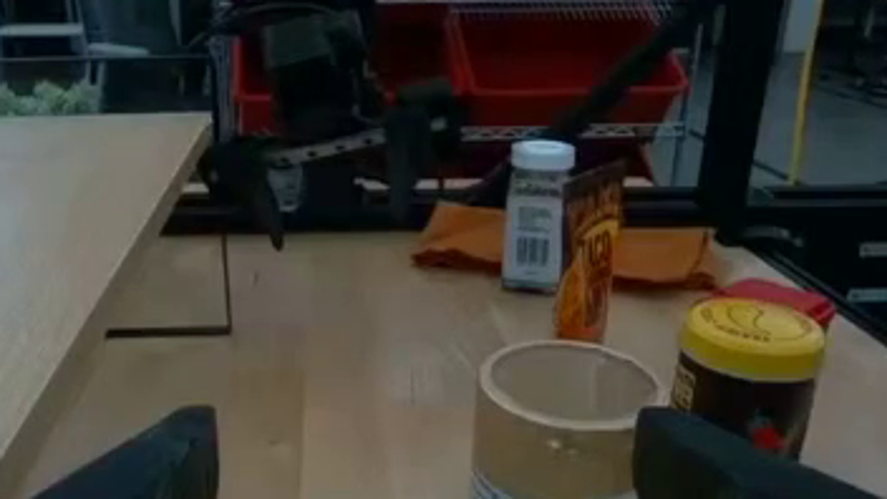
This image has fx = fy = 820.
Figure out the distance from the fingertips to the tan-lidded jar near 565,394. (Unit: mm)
177 millimetres
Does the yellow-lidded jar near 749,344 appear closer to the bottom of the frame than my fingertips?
no
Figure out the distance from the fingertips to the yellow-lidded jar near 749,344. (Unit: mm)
222 millimetres
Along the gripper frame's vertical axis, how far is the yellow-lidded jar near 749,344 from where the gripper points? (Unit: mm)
down: 57 millimetres
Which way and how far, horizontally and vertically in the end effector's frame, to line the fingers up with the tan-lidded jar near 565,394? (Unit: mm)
right: 60 millimetres, down: 67 millimetres
